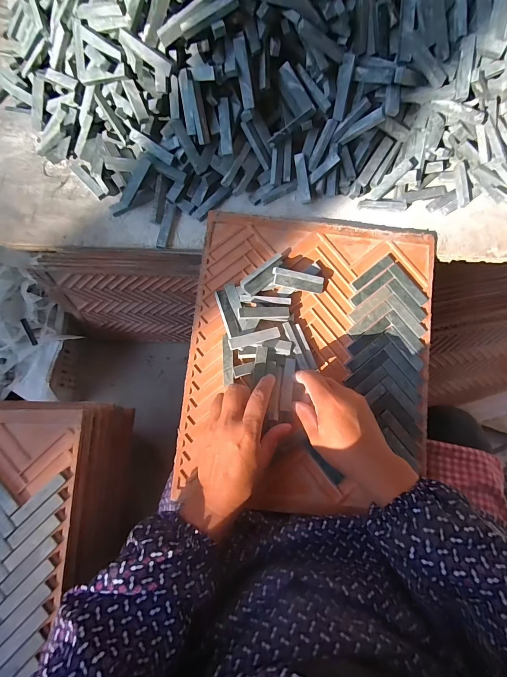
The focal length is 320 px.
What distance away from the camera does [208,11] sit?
12.57 inches

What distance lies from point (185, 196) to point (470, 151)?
36.3 cm

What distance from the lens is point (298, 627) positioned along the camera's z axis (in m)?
0.277

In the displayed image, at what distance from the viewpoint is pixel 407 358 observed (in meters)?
0.391

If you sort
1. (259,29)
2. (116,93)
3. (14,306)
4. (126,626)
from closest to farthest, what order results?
(126,626) < (259,29) < (116,93) < (14,306)

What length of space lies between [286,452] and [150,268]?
1.316 feet

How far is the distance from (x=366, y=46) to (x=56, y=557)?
63.3 cm

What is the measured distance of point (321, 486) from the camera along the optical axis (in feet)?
1.229

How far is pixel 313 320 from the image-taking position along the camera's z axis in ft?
1.320

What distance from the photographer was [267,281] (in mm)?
395

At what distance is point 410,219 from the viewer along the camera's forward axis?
16.77 inches

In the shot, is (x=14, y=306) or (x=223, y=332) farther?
(x=14, y=306)

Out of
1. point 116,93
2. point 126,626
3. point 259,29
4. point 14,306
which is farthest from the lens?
point 14,306

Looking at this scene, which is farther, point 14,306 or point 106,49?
point 14,306

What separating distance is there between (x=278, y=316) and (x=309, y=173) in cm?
19.5

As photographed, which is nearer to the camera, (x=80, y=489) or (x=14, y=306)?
(x=80, y=489)

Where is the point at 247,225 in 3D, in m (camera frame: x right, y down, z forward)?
(-0.008, -0.145, 0.412)

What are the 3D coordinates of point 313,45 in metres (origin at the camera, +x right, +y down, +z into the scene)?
(0.063, -0.308, 0.339)

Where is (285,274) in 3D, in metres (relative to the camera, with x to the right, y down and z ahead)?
(0.038, -0.076, 0.384)

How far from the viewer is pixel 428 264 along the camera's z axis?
40.6 cm

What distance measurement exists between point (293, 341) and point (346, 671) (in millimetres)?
289

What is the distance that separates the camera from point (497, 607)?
241 mm

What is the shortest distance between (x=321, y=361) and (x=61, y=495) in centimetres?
32.6
